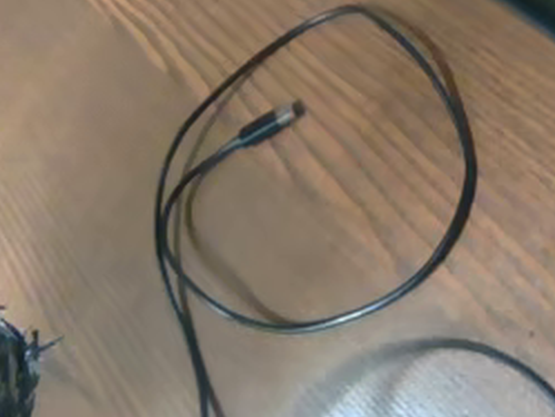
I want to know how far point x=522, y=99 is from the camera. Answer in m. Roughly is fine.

It's roughly 0.38 m from the lens.

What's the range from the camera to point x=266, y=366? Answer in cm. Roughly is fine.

Depth: 42 cm.

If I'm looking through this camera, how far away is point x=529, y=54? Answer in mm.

The camera is 388 mm from point x=529, y=54.

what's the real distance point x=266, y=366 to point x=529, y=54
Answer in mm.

They're about 231 mm apart.

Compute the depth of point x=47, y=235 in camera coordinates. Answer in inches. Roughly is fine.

It's 21 in away.

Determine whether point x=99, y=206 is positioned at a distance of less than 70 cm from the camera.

yes

